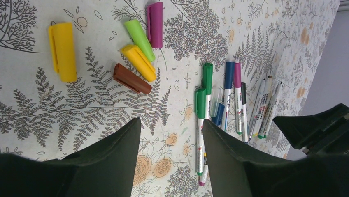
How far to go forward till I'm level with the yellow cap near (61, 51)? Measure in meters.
The yellow cap near (61, 51) is 0.024 m ahead.
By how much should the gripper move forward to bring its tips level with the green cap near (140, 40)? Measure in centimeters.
Around 6.1 cm forward.
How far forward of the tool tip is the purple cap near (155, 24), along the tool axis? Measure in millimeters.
Roughly 79 mm.
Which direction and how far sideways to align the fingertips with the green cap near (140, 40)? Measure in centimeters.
Estimate: 2.9 cm to the left.
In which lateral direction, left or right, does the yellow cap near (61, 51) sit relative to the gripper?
I'm going with left.
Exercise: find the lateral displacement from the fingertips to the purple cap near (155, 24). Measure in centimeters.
1.7 cm to the left, more or less.
